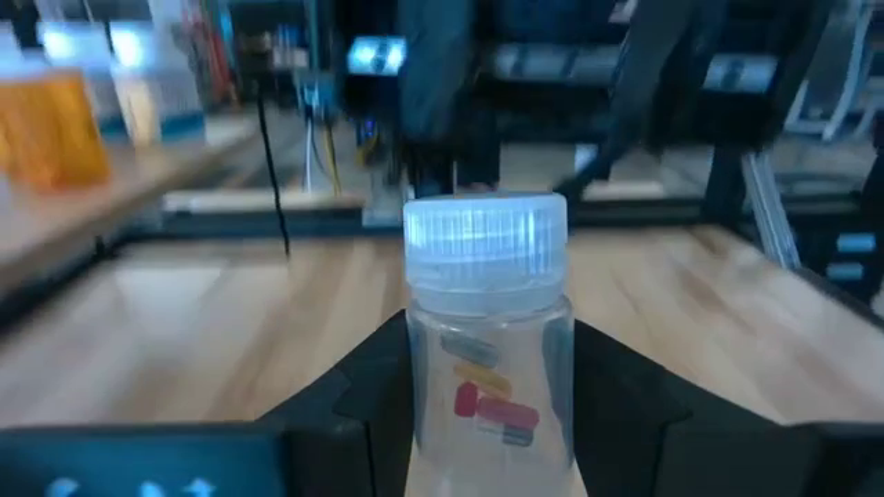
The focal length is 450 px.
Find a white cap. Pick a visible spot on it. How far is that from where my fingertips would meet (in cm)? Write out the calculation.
Where the fingertips would meet: pixel (487, 331), depth ~ 11.0 cm
White cap: pixel (486, 256), depth ~ 7.6 cm
Forward = object depth - fingertip depth = 7.6 - 11.0 = -3.4 cm
Right of the fingertips ~ -0.3 cm
Down from the fingertips ~ -1.8 cm
Straight-line distance = sqrt(forward**2 + right**2 + down**2) = sqrt((-3.4)**2 + (-0.3)**2 + (-1.8)**2) = 3.9 cm
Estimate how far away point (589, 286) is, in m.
0.425
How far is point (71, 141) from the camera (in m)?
0.259
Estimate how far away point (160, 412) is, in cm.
29.2
